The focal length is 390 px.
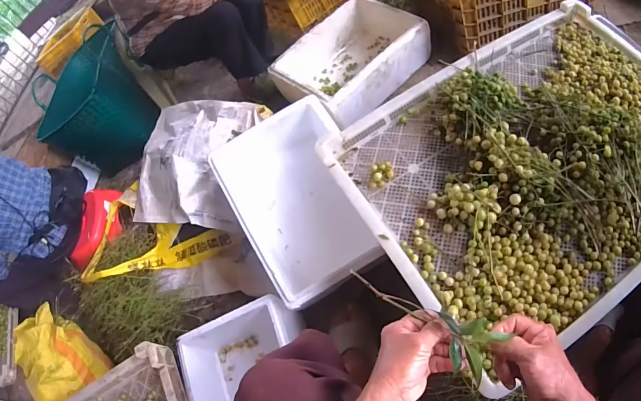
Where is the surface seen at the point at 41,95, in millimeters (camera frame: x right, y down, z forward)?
(-2640, -1132, 2921)

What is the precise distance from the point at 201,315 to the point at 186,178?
42.3cm

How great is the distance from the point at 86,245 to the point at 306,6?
1180mm

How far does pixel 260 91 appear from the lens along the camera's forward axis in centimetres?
140.4

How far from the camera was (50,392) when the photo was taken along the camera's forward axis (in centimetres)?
83.7

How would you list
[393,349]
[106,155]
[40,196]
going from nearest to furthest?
[393,349] < [40,196] < [106,155]

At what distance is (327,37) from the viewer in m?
1.27

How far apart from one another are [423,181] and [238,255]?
66.3 centimetres

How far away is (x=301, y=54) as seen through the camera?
1258 mm

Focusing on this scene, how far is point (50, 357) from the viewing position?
88.4cm

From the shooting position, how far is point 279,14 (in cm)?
148.1

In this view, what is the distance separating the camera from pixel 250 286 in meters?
1.10

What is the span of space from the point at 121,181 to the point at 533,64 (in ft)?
5.44

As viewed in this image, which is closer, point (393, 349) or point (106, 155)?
point (393, 349)

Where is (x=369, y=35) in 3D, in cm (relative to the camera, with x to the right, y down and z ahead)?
(16.8, -61.3, 133.1)

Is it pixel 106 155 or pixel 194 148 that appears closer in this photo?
pixel 194 148

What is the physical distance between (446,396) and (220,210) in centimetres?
78.4

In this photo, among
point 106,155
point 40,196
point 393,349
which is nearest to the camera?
point 393,349

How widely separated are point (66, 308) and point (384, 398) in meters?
1.29

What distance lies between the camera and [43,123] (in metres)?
1.34

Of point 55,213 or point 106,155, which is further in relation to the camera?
point 106,155

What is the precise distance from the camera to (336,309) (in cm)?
98.5

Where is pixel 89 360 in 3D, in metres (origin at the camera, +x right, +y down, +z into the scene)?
(-0.731, 0.458, 0.975)
